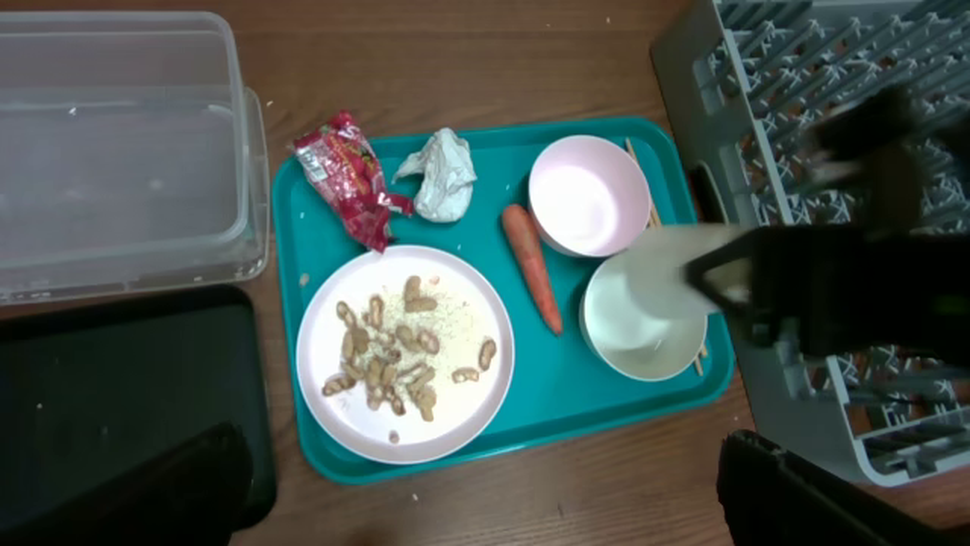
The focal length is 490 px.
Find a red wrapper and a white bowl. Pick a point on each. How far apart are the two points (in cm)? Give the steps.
Red wrapper: pixel (331, 150), depth ≈ 43.8 cm
White bowl: pixel (591, 203), depth ≈ 49.6 cm
Difference across the image ≈ 24.8 cm
Depth difference = 49.6 - 43.8 = 5.8 cm
Distance = sqrt(difference across the image^2 + depth difference^2) = sqrt(24.8^2 + 5.8^2) = 25.5 cm
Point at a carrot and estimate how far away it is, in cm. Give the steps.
Pixel: (517, 220)
Opposite edges: (512, 206), (555, 334)
Size in pixels = sqrt((555 - 512)^2 + (334 - 206)^2) = 135 px
Physical size ≈ 12.6 cm
Distance from the camera = focal length * physical size / size in pixels = 490 * 12.6 / 135 = 45.7 cm
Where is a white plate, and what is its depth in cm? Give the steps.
Pixel: (375, 272)
Opposite edges: (296, 354), (513, 354)
Size in pixels = 513 - 296 = 217 px
Physical size ≈ 18.7 cm
Distance from the camera = focal length * physical size / size in pixels = 490 * 18.7 / 217 = 42.2 cm
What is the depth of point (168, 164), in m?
0.44
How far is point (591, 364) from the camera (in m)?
0.47
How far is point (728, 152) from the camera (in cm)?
48.3
